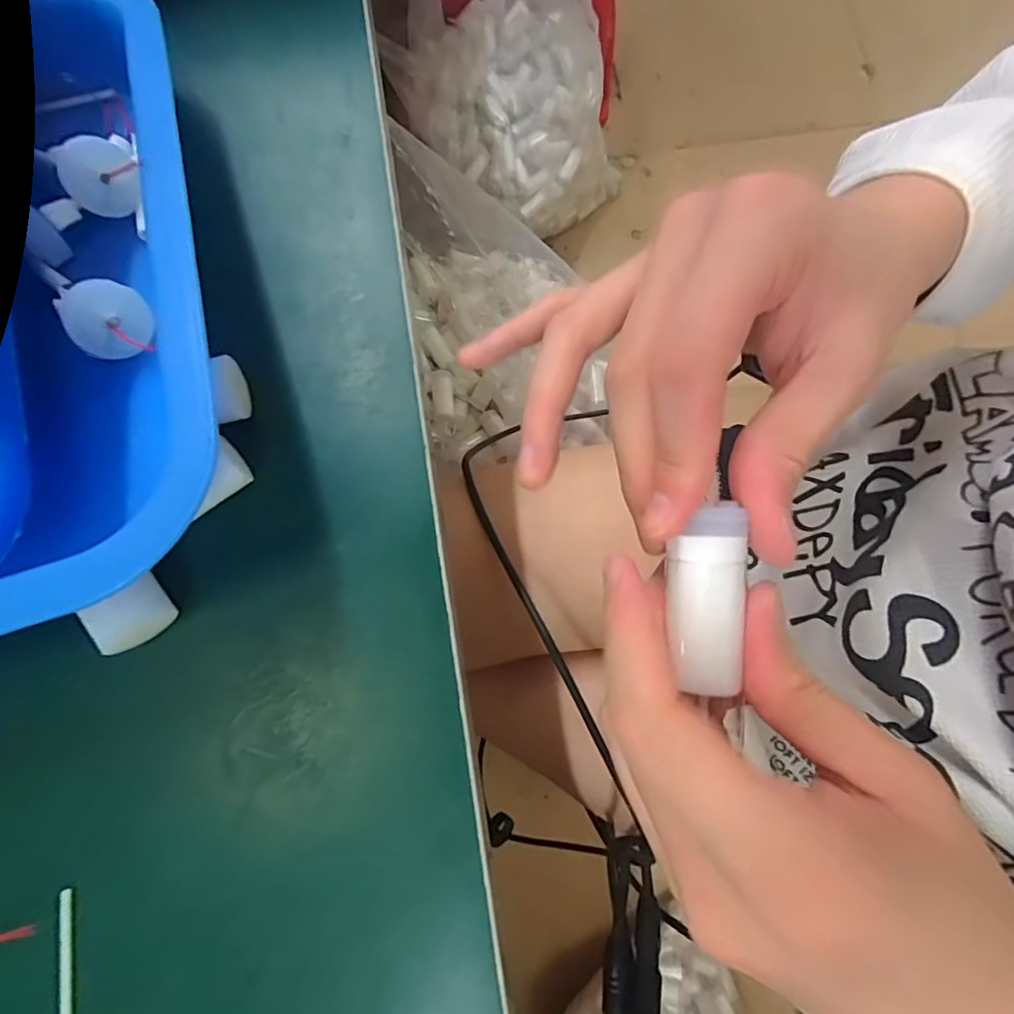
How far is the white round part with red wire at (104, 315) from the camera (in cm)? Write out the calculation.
Edge pixels: (59, 319), (155, 320)
True size ≈ 2.7 cm
Size in pixels = √((155 - 59)² + (320 - 319)²) = 96 px
Focal length ≈ 540 px
Depth = focal length · true size / size in pixels = 540 · 2.7 / 96 = 15.2 cm
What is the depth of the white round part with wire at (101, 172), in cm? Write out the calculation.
Edge pixels: (57, 174), (139, 175)
True size ≈ 2.6 cm
Size in pixels = √((139 - 57)² + (175 - 174)²) = 82 px
Depth = focal length · true size / size in pixels = 540 · 2.6 / 82 = 17.1 cm
